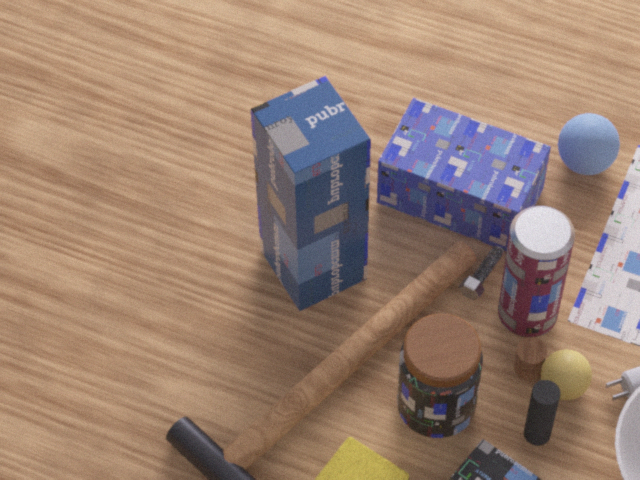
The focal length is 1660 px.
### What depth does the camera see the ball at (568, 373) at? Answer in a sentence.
The distance between the lens and the ball at (568, 373) is 4.5 ft.

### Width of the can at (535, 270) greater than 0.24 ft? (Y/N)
N

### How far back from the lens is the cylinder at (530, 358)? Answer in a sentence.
The camera is separated from the cylinder at (530, 358) by 4.6 ft.

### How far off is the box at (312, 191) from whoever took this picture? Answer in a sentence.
The photo places the box at (312, 191) at a depth of 4.4 ft.

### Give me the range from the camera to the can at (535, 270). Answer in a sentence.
Relative to the camera, the can at (535, 270) sits at a depth of 4.5 ft.

